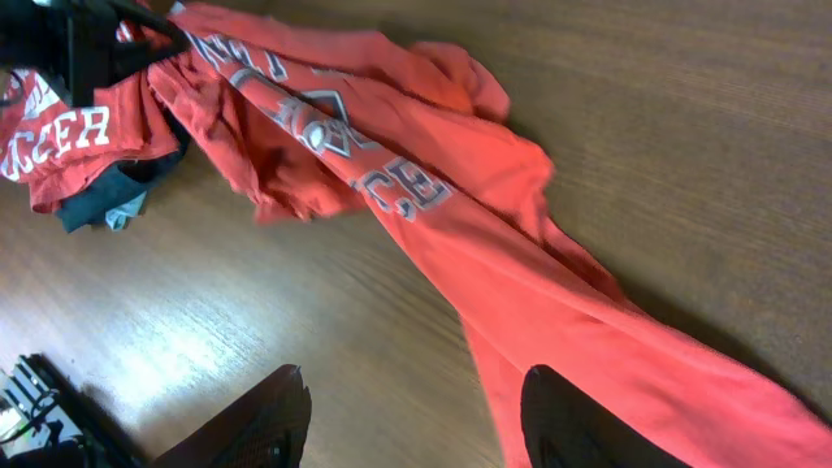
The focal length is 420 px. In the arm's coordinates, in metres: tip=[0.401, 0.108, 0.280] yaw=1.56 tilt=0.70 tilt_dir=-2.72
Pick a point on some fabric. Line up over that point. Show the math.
Fabric: pixel (321, 112)
Where the gripper would land: (525, 335)
Error right in the image ≈ -0.173 m
Error up in the image ≈ 0.204 m
Image right, in the arm's axes = (cos(yaw), sin(yaw)) = (cos(1.56), sin(1.56)) = (0.011, 1.000)
Image up, in the arm's axes = (-sin(yaw), cos(yaw)) = (-1.000, 0.011)
Move = error right × image right + error up × image up = -0.173 × (0.011, 1.000) + 0.204 × (-1.000, 0.011) = (-0.206, -0.171) m
New position = tip + move = (0.401, 0.108) + (-0.206, -0.171) = (0.195, -0.063) m
Length of the move = √((-0.206)² + (-0.171)²) = 0.268 m
Lined up already (within 0.02 m)? 0.268 ≥ 0.02, so no
